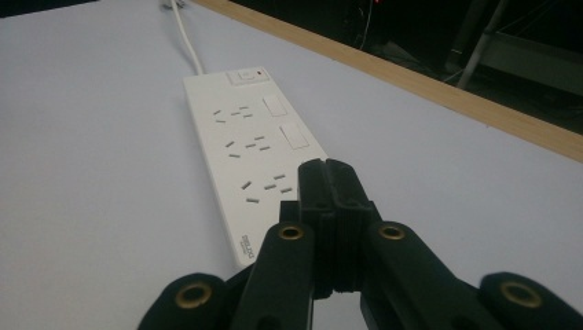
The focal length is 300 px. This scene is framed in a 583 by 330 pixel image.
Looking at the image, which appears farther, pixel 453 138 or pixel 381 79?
pixel 381 79

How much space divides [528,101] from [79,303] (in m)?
2.11

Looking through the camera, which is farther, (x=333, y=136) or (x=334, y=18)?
(x=334, y=18)

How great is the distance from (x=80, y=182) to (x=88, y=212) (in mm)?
33

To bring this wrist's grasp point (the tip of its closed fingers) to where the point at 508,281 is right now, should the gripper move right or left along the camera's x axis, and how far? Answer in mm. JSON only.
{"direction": "right", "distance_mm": 32}

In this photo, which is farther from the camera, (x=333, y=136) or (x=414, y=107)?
(x=414, y=107)

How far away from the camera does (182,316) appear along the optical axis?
5.1cm

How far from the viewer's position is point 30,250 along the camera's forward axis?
180 mm

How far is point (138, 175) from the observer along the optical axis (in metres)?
0.23

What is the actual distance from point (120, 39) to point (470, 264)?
18.60 inches

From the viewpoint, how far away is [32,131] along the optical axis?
25.7cm

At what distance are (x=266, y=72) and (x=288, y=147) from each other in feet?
0.39

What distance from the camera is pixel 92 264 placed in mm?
177

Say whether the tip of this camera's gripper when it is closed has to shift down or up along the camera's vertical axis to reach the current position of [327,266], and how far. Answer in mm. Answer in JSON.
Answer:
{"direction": "down", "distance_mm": 20}

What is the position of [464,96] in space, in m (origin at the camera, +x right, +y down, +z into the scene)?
(0.224, -0.088, 0.386)

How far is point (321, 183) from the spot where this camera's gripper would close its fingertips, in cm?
2.3

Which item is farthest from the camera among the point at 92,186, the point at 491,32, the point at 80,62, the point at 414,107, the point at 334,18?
the point at 334,18

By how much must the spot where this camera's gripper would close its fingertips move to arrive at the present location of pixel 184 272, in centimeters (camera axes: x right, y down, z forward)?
(-7.2, 5.8, 6.5)

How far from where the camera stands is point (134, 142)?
25.7cm

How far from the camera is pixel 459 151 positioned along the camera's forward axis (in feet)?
0.90

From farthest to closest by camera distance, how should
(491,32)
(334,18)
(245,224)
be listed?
(334,18)
(491,32)
(245,224)

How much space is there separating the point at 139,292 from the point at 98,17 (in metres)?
0.46

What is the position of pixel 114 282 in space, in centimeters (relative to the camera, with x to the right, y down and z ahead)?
(-10.1, 6.8, 17.0)

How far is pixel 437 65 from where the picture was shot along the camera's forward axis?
174.3cm

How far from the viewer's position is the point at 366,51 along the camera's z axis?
195.9 cm

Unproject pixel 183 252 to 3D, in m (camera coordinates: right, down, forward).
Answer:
(-0.068, 0.055, 0.187)

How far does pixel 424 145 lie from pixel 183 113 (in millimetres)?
232
